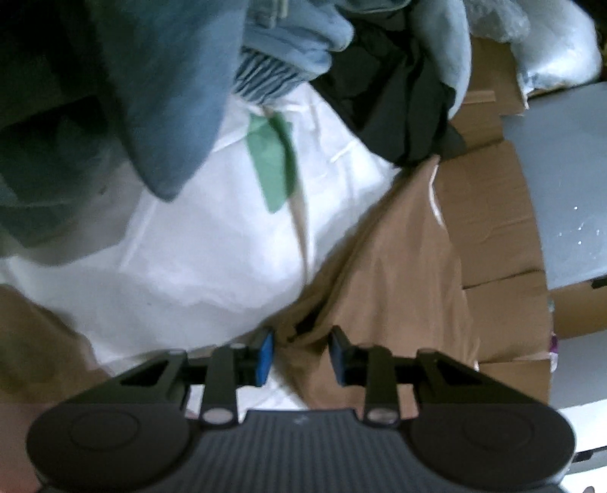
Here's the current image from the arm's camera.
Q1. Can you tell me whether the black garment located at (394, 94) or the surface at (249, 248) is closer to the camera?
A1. The surface at (249, 248)

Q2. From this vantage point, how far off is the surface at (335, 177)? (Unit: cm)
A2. 22.4cm

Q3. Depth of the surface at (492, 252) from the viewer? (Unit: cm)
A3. 51.0cm

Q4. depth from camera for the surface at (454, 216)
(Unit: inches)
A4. 20.7in

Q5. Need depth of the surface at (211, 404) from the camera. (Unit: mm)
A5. 64mm

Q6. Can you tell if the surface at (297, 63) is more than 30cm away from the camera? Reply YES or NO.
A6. NO

